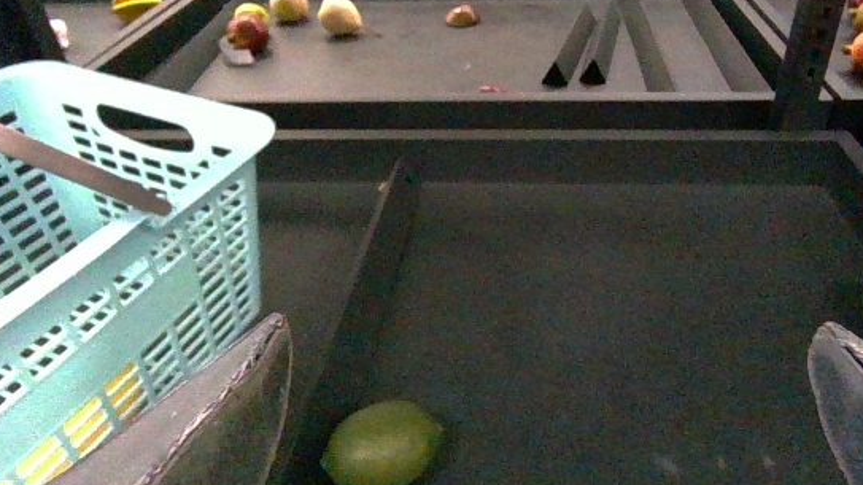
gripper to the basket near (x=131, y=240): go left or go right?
left
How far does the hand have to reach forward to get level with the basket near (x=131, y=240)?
9.2in
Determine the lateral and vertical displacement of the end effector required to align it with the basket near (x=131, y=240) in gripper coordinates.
left by 8.9in / down by 5.4in
